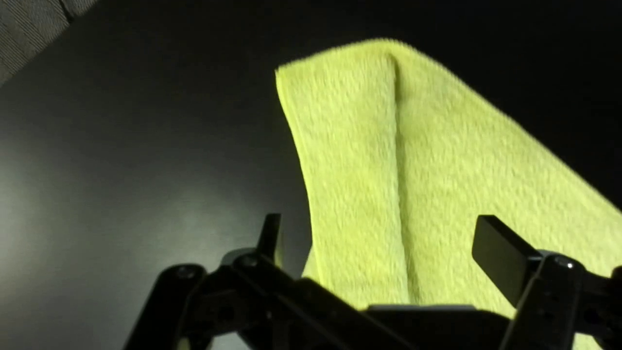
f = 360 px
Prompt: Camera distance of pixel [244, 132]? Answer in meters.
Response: It's 0.251 meters away.

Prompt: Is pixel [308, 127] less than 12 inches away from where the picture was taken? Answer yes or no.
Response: yes

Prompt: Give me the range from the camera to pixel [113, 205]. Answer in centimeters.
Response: That's 27.8 centimeters.

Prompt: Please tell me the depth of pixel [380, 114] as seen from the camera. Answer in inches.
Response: Around 8.8 inches.

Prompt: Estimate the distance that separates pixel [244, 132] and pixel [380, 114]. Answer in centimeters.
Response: It's about 9.5 centimeters.

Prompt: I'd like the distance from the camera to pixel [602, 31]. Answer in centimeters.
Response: That's 20.6 centimeters.

